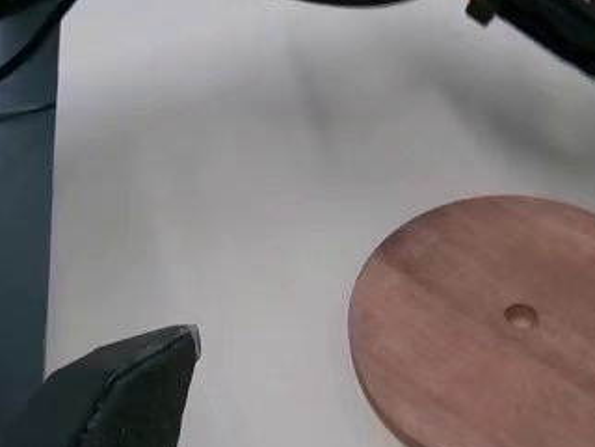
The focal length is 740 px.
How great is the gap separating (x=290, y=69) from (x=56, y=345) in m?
0.211

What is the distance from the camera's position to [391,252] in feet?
1.045

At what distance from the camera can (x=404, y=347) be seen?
28.4 cm

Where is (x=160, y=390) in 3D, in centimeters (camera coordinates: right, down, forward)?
(-1.6, 2.0, 8.8)

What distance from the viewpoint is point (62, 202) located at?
384mm

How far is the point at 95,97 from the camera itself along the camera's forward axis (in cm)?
44.5

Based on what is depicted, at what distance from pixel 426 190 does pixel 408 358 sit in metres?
0.106

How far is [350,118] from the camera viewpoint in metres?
0.405

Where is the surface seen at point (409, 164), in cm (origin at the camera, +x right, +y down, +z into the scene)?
(5.8, -3.0, 37.3)

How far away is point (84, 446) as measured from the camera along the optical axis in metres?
0.068

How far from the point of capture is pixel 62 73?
1.532 ft

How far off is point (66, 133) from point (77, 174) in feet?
0.122

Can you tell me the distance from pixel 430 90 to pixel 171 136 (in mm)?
144

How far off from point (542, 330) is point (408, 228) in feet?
0.252

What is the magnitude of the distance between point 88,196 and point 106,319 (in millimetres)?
83

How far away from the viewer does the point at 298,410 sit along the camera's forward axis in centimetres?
28.2

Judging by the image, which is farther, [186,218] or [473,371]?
[186,218]

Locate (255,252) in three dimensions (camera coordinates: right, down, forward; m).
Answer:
(-0.018, 0.014, 0.344)

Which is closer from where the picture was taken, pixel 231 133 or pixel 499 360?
pixel 499 360

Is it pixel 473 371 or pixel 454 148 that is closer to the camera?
pixel 473 371

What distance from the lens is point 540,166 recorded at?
364mm
